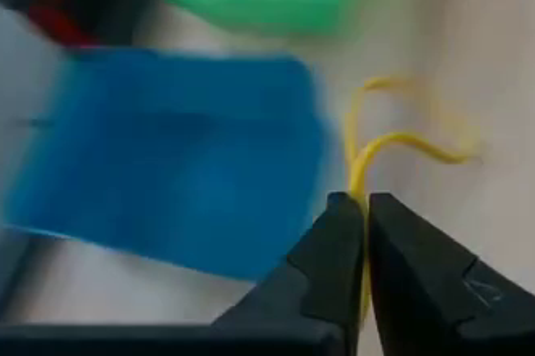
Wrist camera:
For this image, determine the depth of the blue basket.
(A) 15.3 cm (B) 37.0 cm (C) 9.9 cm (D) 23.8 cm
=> B
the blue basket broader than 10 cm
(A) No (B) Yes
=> B
